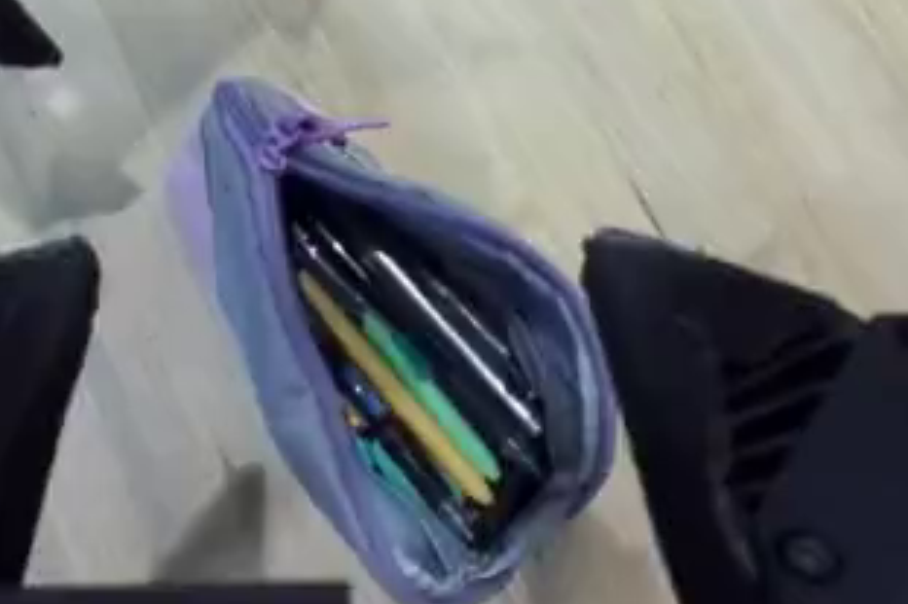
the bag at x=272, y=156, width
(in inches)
4.0 inches

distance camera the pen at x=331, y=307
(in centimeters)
41.7 centimeters

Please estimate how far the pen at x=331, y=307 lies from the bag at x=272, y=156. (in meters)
0.073 meters

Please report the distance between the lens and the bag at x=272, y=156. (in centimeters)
37.8 centimeters

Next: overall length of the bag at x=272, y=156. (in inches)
8.0 inches

